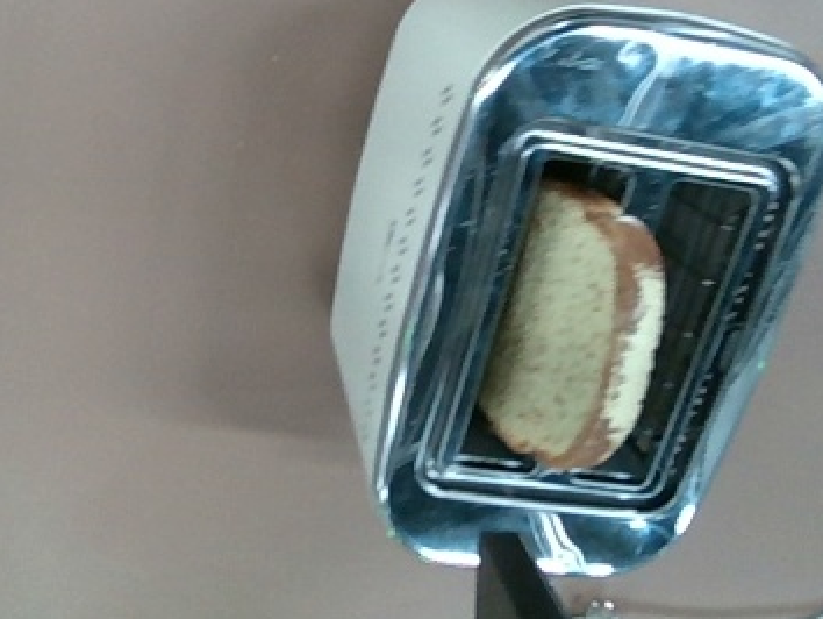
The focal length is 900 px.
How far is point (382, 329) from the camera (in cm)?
40.2
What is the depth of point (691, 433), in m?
0.388
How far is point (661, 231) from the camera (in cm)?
40.1
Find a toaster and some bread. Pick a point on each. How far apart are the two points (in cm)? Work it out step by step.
Toaster: pixel (519, 77), depth ≈ 32.5 cm
Bread: pixel (570, 359), depth ≈ 33.9 cm
Offset in the image plane ≈ 10.7 cm
Depth offset = 33.9 - 32.5 = 1.4 cm
Straight-line distance = sqrt(offset in the image plane^2 + depth offset^2) = sqrt(10.7^2 + 1.4^2) = 10.8 cm
